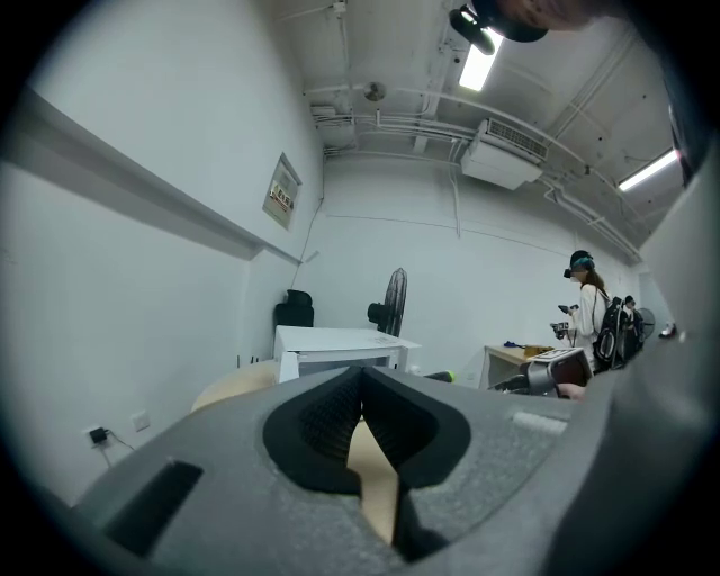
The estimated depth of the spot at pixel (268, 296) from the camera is 136.1 cm.
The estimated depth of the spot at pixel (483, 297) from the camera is 178.6 cm.
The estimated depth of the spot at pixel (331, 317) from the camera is 185.3 cm.
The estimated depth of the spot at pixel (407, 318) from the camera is 180.7 cm.
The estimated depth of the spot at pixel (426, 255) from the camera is 187.4 cm.
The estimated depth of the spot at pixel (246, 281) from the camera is 118.9 cm.
